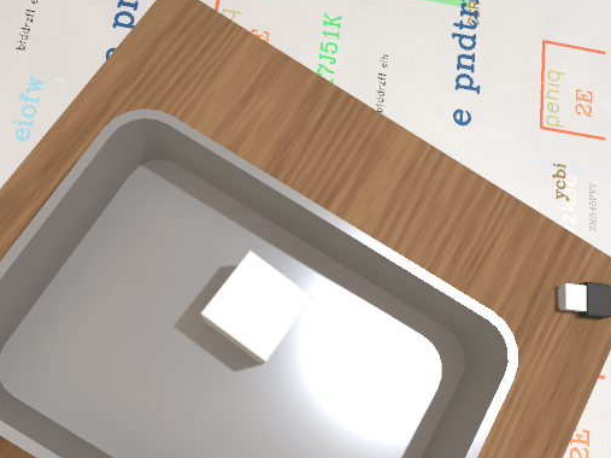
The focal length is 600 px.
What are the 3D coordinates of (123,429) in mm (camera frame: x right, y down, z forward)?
(-120, 132, 399)

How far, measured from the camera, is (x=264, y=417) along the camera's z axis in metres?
0.41

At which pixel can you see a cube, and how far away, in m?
(256, 307), 0.379 m

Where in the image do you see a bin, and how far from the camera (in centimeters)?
(186, 398), 40.9 centimeters

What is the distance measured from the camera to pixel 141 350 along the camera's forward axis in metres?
0.41

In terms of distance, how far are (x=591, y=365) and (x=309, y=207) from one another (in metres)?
0.25

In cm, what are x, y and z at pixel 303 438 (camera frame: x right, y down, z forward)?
(-0.2, 14.3, 41.1)

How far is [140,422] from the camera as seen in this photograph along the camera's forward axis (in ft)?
1.32

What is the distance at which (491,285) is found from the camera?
17.96 inches

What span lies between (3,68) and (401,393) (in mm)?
378

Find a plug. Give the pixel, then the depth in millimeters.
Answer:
[588, 299], 447 millimeters

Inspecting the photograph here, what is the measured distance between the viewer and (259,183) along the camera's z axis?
0.38m

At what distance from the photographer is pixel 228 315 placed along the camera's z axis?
0.38 m

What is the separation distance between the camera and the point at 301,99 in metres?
0.48

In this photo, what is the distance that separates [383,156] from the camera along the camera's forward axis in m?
0.47
